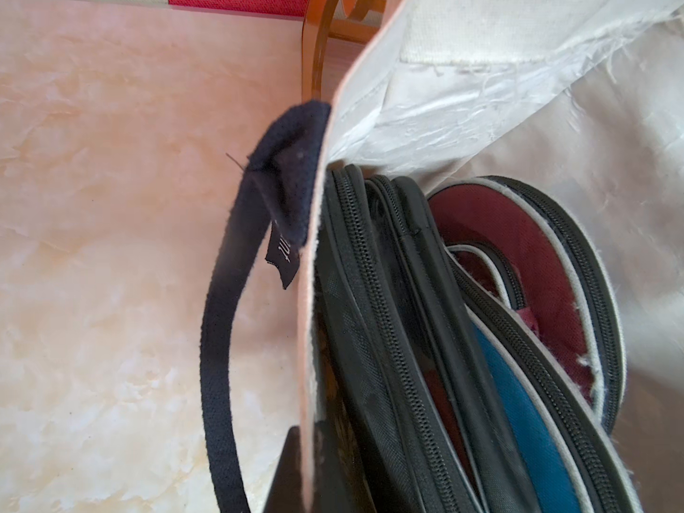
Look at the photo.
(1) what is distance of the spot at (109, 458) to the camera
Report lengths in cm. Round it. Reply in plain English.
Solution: Along the camera's viewing axis, the spot at (109, 458) is 22 centimetres out.
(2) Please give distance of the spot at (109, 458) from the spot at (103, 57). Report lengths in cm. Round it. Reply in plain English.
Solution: As the crow flies, the spot at (109, 458) to the spot at (103, 57) is 35 centimetres.
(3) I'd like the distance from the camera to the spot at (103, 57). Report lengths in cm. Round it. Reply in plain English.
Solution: The range from the camera to the spot at (103, 57) is 30 centimetres.
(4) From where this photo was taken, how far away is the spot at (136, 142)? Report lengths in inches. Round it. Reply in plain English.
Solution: The range from the camera to the spot at (136, 142) is 11 inches.
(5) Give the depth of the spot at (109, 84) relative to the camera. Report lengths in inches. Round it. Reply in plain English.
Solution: The camera is separated from the spot at (109, 84) by 12 inches.
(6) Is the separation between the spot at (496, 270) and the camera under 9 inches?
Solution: yes
